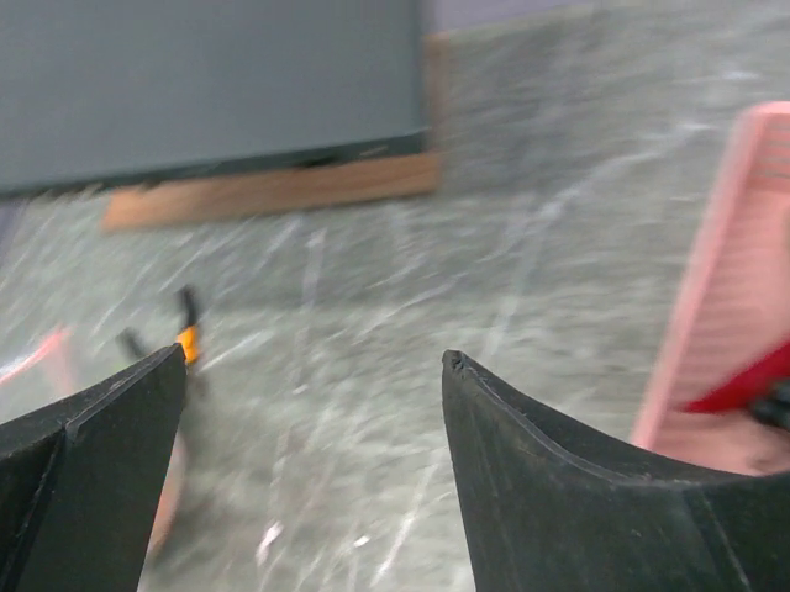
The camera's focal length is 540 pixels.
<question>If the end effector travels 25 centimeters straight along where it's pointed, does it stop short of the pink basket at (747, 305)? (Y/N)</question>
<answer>N.</answer>
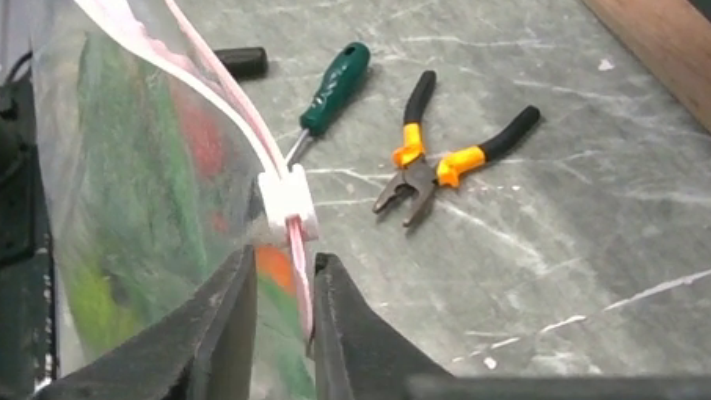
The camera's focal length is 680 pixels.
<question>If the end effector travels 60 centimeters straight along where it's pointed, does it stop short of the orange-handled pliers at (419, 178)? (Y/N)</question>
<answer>N.</answer>
